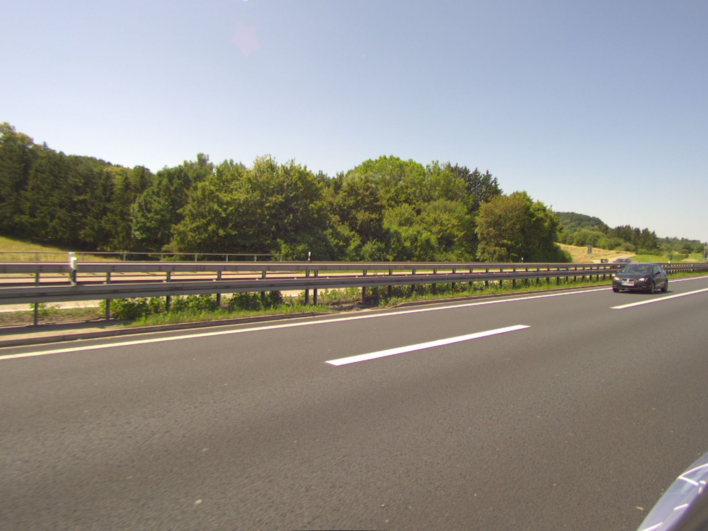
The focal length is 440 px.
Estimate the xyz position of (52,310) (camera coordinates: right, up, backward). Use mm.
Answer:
(-6805, -976, -9704)

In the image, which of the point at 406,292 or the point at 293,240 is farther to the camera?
the point at 293,240

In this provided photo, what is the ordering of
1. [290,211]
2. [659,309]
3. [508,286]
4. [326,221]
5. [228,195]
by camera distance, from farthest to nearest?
1. [326,221]
2. [290,211]
3. [228,195]
4. [508,286]
5. [659,309]

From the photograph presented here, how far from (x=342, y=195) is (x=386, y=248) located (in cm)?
621

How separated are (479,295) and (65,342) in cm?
1457

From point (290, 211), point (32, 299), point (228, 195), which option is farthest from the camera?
point (290, 211)

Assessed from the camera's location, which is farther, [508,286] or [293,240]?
[293,240]

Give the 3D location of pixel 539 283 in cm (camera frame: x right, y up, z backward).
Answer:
(993, -92, -2390)

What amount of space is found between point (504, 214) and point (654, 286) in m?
37.3

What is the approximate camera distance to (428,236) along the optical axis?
45184 mm

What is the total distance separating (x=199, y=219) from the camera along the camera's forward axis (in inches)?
1349

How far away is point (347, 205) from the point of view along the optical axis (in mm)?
40187

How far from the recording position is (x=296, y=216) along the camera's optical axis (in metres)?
35.0

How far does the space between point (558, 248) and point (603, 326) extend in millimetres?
61677

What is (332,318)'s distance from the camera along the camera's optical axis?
11.3m

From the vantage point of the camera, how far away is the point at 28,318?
9.14 m

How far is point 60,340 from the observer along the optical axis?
27.0ft

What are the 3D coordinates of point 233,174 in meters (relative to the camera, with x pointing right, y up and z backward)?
(-9.94, 7.22, -35.85)

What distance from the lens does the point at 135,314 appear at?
10.0 metres

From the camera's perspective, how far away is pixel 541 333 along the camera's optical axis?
927 centimetres

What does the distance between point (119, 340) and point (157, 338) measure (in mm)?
665

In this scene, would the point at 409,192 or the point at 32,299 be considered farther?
the point at 409,192

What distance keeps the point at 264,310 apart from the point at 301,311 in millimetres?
1073
